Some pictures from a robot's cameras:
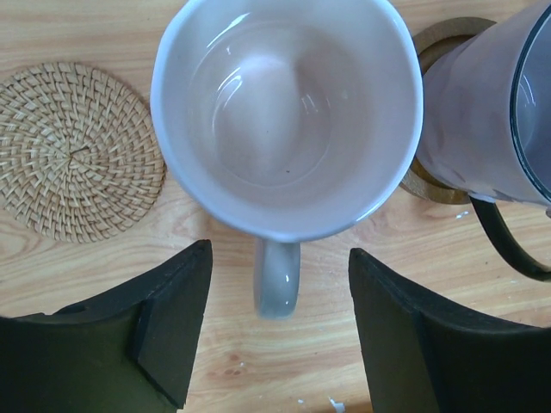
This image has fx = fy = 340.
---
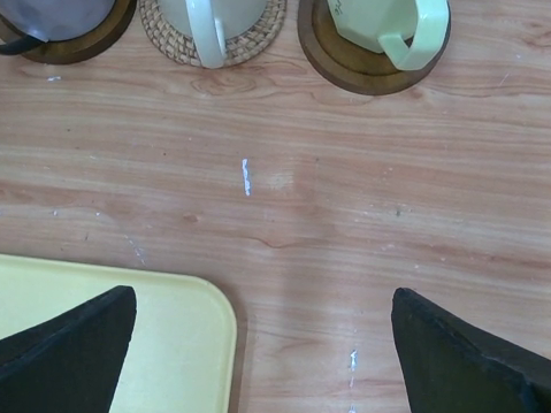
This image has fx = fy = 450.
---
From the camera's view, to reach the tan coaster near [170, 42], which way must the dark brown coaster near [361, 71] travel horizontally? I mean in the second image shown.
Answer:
left
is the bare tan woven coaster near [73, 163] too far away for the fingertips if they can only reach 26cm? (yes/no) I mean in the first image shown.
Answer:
No.
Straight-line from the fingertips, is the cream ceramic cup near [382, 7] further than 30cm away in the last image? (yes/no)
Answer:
No.
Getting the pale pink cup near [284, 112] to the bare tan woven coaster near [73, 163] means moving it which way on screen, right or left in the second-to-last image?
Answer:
left
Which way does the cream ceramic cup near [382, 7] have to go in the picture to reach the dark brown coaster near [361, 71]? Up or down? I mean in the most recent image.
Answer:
down
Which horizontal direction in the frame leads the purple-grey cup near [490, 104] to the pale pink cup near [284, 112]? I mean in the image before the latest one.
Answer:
left
